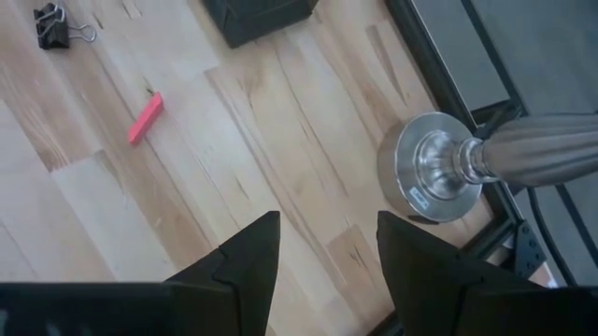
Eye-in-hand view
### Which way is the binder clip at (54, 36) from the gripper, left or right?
left

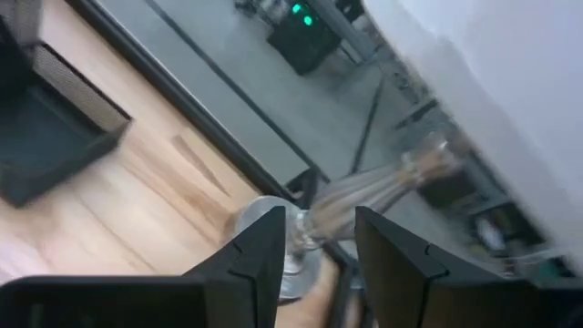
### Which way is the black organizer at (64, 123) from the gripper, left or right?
left

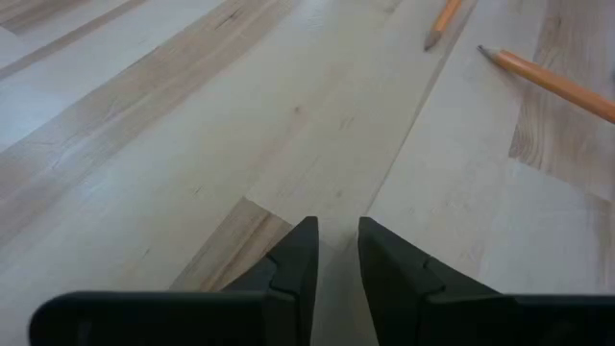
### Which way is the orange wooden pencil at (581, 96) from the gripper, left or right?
right

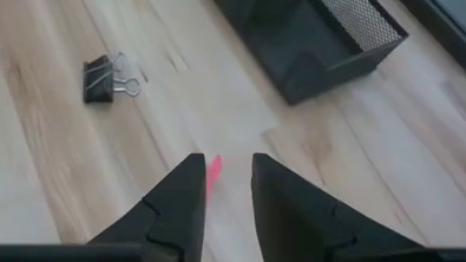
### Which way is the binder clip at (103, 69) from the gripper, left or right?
left

